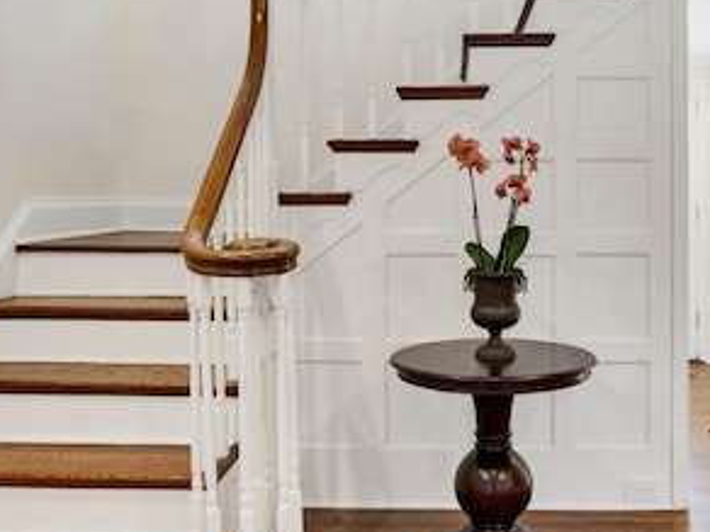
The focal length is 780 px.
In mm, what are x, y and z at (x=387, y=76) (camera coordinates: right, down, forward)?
(167, -944, 3830)

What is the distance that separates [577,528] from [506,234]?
113cm

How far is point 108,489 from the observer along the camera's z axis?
233 cm

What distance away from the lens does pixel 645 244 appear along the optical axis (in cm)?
289

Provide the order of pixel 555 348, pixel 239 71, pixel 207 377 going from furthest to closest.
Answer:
pixel 239 71
pixel 555 348
pixel 207 377

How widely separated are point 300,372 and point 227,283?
0.99 meters

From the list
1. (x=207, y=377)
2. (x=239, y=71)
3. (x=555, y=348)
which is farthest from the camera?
(x=239, y=71)

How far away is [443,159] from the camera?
116 inches

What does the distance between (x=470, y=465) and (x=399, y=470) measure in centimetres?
56

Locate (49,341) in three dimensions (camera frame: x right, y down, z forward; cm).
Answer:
(-104, 25, 288)

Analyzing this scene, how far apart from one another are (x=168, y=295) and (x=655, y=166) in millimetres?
1896

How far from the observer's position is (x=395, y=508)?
3.07m

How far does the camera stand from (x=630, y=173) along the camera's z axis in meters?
2.88

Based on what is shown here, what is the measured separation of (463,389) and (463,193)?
2.99 feet

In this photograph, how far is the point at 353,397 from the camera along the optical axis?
3086 mm

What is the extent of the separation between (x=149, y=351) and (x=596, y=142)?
178 cm

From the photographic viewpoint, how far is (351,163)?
3.01 metres

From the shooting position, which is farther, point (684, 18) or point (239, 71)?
point (239, 71)

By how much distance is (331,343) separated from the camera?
308 centimetres

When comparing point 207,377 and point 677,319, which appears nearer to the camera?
point 207,377

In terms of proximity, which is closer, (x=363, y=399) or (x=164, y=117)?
(x=363, y=399)

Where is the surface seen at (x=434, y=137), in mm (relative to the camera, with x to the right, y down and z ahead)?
(307, -497, 2968)

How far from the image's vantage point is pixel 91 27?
12.1ft
